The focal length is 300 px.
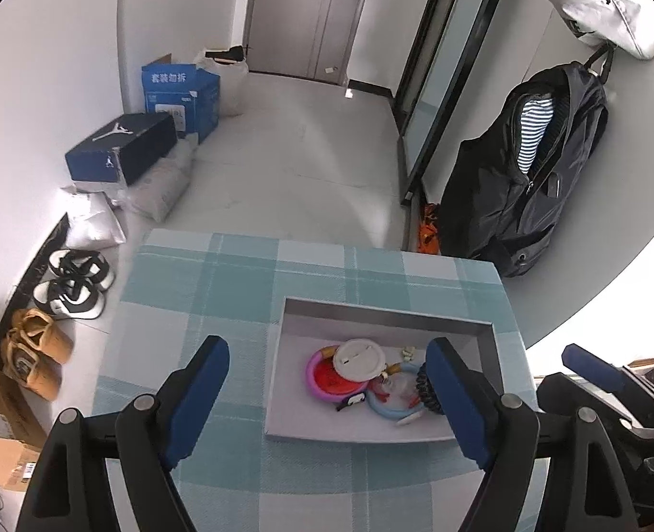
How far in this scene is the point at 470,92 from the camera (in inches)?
29.16

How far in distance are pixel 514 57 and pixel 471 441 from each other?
2.896ft

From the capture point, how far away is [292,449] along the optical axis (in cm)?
19.5

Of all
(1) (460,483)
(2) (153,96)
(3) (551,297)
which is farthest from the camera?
(2) (153,96)

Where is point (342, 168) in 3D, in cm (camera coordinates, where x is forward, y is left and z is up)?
(122.4, -6.6, 41.8)

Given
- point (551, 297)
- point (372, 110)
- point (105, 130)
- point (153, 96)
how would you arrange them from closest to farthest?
point (551, 297) → point (105, 130) → point (153, 96) → point (372, 110)

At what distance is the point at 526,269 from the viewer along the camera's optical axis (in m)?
0.486

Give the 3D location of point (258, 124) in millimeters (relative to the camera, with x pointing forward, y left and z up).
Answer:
(1348, 349, 713)

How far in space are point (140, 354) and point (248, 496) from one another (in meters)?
0.146

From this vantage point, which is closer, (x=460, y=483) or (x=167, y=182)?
(x=460, y=483)

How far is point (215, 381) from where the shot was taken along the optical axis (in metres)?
0.094

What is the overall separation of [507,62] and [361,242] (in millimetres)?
739

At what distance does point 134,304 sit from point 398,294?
26.6cm

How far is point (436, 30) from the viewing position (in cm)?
116.5

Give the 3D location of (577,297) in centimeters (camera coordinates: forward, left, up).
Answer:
(35.4, -41.2, -5.2)

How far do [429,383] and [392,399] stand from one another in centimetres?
3.6

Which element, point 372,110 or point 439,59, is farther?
point 372,110

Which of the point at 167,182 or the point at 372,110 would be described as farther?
the point at 372,110

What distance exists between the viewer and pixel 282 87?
177.6cm

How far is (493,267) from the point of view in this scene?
0.364 m

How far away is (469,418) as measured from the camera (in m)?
0.070

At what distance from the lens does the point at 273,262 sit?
298 millimetres

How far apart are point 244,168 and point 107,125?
58.5 cm
